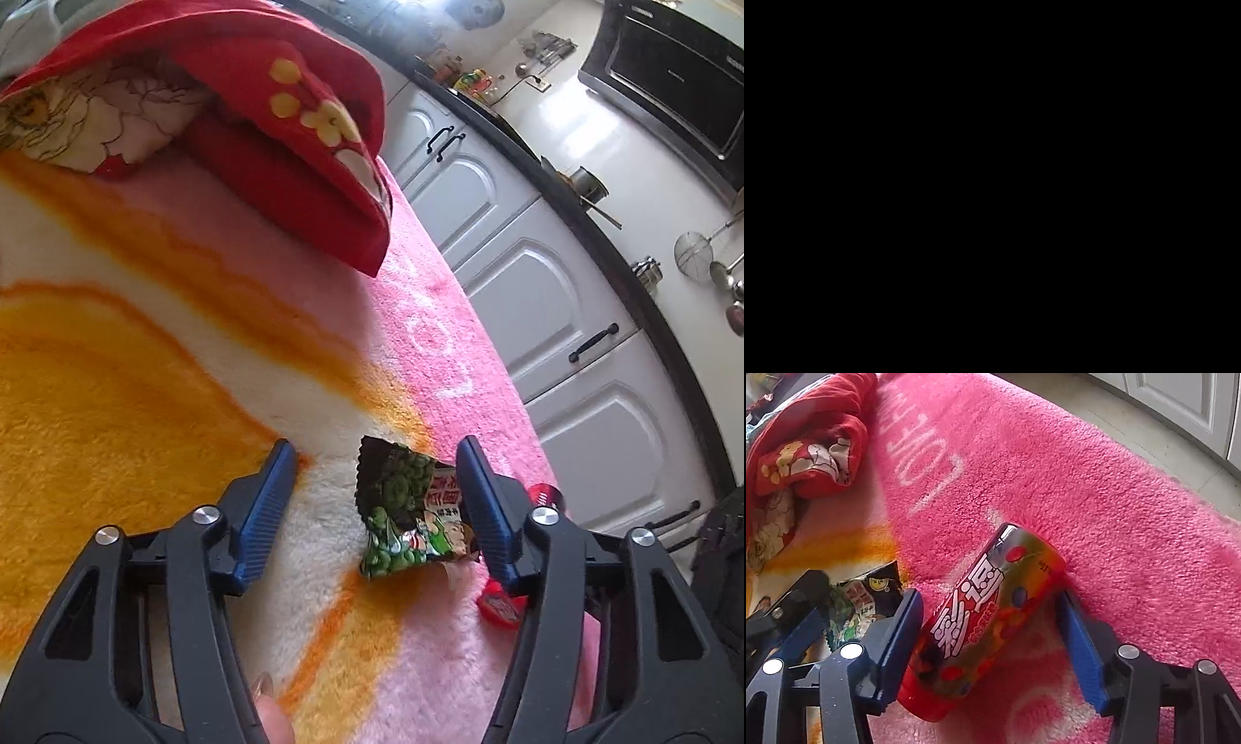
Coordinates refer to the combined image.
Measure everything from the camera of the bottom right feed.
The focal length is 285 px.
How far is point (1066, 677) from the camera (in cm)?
10.1
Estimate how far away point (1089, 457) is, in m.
0.150
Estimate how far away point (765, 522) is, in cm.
28.6
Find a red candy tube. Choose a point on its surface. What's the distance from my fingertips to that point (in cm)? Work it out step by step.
Where the fingertips would meet: pixel (992, 603), depth ≈ 12.9 cm
Red candy tube: pixel (978, 629), depth ≈ 10.3 cm
Ahead = object depth − fingertip depth = 10.3 − 12.9 = -2.6 cm
Right of the fingertips ≈ -0.6 cm
Down from the fingertips ≈ 0.3 cm
Straight-line distance = √(ahead² + right² + down²) = √((-2.6)² + (-0.6)² + 0.3²) = 2.7 cm
